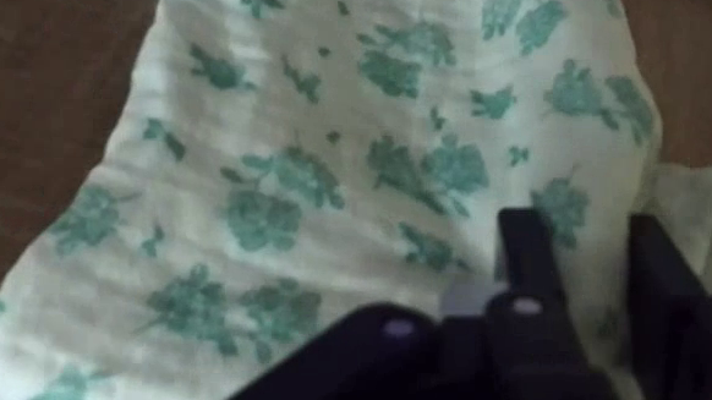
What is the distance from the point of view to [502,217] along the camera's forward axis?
0.525ft

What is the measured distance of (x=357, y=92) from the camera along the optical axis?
0.189 meters

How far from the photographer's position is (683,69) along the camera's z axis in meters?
0.266

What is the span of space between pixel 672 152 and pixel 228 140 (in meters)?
0.128

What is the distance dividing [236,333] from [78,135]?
62mm

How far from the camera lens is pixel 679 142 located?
0.241 m

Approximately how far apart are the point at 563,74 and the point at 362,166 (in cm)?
4.4

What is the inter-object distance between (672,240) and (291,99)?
0.255 ft

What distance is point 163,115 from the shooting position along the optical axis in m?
0.174

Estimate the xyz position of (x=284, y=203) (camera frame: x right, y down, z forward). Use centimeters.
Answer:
(-1.3, 0.1, 16.7)

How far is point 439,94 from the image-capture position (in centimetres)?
19.1

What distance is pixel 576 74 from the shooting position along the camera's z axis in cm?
17.4

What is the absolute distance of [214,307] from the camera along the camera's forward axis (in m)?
0.155

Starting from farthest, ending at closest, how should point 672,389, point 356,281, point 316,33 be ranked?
1. point 316,33
2. point 356,281
3. point 672,389

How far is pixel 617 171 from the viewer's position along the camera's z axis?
0.535ft

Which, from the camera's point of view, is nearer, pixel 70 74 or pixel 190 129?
pixel 190 129

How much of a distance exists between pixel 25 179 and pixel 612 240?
0.111 meters

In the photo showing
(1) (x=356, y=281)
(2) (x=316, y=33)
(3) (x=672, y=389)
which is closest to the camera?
(3) (x=672, y=389)

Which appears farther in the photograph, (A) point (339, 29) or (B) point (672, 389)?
(A) point (339, 29)

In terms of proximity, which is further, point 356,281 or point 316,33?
point 316,33

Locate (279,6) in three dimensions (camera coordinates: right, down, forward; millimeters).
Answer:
(-16, -41, 192)

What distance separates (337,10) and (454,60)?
0.094 feet

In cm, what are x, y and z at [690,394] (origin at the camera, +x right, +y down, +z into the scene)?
(5.0, 2.9, 13.1)
